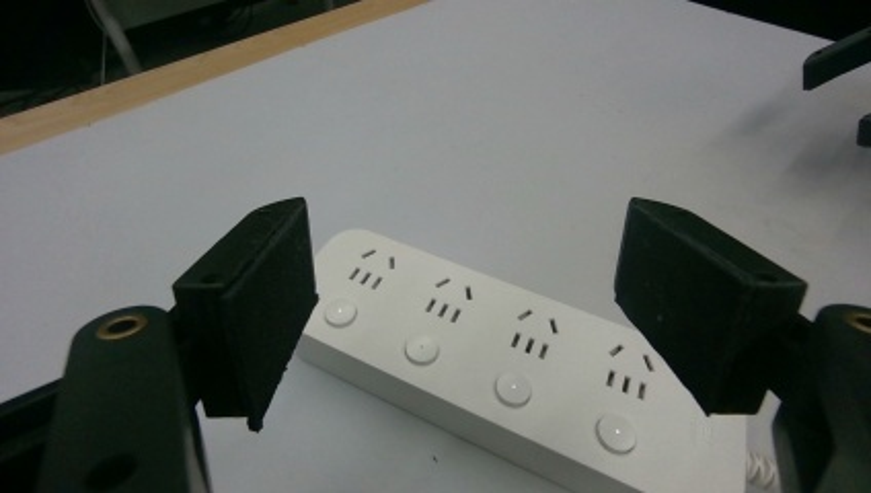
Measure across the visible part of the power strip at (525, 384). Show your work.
True size ≈ 7.2 cm
Opposite edges: (499, 454), (556, 302)
Apparent size = √((556 − 499)² + (454 − 302)²) = 162 px
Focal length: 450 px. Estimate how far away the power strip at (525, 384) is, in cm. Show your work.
Depth = focal length × true size / apparent size = 450 × 7.2 / 162 = 20.0 cm
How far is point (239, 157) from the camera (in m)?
0.34
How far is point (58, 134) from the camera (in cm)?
36.8
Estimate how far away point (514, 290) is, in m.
0.22
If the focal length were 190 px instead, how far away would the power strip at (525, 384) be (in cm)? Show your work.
Depth = focal length × true size / apparent size = 190 × 7.2 / 162 = 8.4 cm
